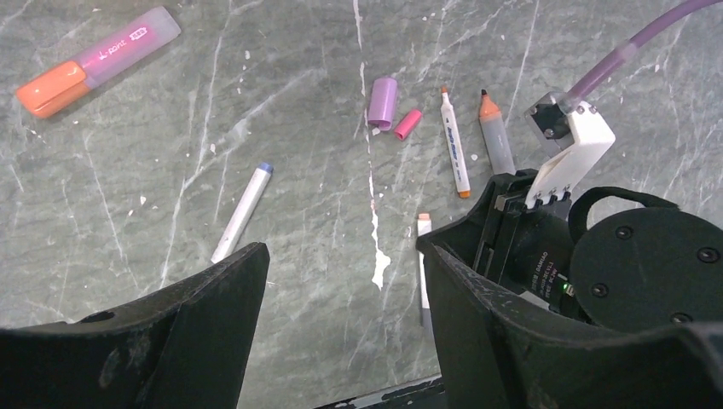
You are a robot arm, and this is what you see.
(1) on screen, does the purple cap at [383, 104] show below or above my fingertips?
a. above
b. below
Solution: a
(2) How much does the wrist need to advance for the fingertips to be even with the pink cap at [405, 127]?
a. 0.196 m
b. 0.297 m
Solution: a
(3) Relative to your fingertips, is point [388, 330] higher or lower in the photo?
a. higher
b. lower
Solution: b
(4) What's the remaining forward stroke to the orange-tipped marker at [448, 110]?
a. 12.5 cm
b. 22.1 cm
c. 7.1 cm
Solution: b
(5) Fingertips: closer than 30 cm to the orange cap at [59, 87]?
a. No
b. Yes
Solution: b
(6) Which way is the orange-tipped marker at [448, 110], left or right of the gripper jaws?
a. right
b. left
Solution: a
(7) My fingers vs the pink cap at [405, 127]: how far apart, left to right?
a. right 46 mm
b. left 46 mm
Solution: a
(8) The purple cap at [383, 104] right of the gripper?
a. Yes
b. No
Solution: a
